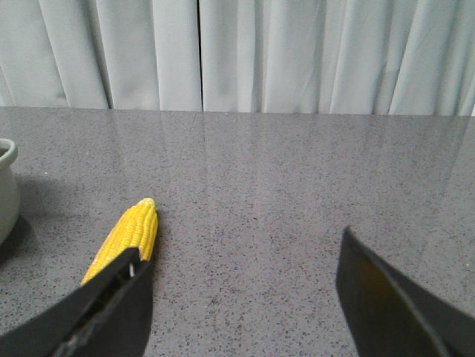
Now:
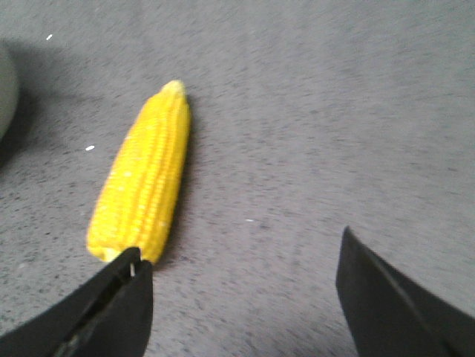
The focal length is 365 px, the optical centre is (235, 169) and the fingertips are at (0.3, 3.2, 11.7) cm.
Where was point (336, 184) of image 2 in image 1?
[271, 267]
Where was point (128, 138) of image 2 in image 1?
[109, 236]
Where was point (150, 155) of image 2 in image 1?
[126, 245]
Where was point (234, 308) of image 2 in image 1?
out of view
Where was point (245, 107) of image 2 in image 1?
[202, 217]
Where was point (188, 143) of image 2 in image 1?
[156, 243]
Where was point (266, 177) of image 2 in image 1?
[217, 265]
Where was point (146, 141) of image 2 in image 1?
[124, 236]
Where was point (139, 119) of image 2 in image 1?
[119, 222]
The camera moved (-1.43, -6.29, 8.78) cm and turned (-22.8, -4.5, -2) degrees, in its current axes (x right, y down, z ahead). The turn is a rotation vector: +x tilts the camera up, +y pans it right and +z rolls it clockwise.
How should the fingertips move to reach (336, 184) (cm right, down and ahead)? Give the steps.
In image 1: (271, 267)
Lens distortion: small
With the camera's turn undone = (271, 267) rotated by (22.8, 4.5, 2) degrees = (298, 121)
Disparity in y = 121 - 184 = -63 px
Pixels from centre = 121 - 169 = -48 px
Depth = (focal length * move down - pixels from centre * move ahead) / disparity = (365 * (-6.29) - (-48) * 8.78) / (-63) = (-2295.85 - (-421.44)) / (-63) = -1874.41 / (-63) = 29.8 cm
Right of the camera = (x - centre x) * depth / focal length = (336 - 235) * 29.8 / 365 = 8.2 cm
Down from the camera = (y - centre y) * depth / focal length = (184 - 169) * 29.8 / 365 = 1.2 cm
Offset = (right, down, depth) - fingertips = (8.2, 1.2, 29.8) - (0.3, 3.2, 11.7) = (7.9, -2.0, 18.1) cm
Between the fingers? no
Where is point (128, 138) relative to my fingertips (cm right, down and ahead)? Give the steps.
In image 1: (109, 236)
Lens distortion: small
With the camera's turn undone = (109, 236) rotated by (22.8, 4.5, 2) degrees = (140, 85)
Disparity in y = 85 - 138 = -53 px
Pixels from centre = 85 - 169 = -84 px
Depth = (focal length * move down - pixels from centre * move ahead) / disparity = (365 * (-6.29) - (-84) * 8.78) / (-53) = (-2295.85 - (-737.52)) / (-53) = -1558.33 / (-53) = 29.4 cm
Right of the camera = (x - centre x) * depth / focal length = (128 - 235) * 29.4 / 365 = -8.6 cm
Down from the camera = (y - centre y) * depth / focal length = (138 - 169) * 29.4 / 365 = -2.5 cm
Offset = (right, down, depth) - fingertips = (-8.6, -2.5, 29.4) - (0.3, 3.2, 11.7) = (-8.9, -5.7, 17.7) cm
Between the fingers? no
